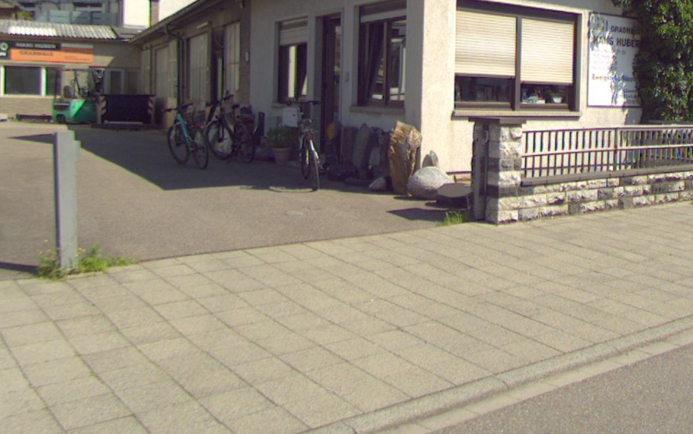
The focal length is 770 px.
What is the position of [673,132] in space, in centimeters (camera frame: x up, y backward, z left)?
(113, -1059, -468)

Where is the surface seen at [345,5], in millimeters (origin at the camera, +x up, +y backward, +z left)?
(2930, -11013, 18)

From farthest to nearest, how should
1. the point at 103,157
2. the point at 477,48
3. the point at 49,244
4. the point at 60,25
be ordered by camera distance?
1. the point at 60,25
2. the point at 103,157
3. the point at 477,48
4. the point at 49,244

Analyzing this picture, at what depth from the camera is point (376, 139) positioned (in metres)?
9.78

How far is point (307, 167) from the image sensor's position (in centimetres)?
1110

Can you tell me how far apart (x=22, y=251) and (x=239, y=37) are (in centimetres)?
905

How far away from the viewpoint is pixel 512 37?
11014 mm

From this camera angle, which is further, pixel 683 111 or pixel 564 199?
pixel 683 111

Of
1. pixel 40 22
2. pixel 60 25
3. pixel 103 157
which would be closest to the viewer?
pixel 103 157

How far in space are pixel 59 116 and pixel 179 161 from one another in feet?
59.6

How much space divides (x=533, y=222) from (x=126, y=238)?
421 centimetres

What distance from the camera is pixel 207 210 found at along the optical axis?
340 inches

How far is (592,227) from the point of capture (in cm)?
828

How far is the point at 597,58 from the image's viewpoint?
39.1 feet

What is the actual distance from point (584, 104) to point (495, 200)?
438cm

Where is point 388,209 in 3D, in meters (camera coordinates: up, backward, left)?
(0.09, -8.99, -0.49)

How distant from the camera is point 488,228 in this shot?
8115 millimetres

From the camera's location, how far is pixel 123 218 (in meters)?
8.11

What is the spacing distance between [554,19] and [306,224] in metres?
5.69

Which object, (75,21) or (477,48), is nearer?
(477,48)

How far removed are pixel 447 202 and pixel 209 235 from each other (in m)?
2.52

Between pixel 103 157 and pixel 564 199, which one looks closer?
pixel 564 199

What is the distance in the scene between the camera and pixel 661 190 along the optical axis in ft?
33.2
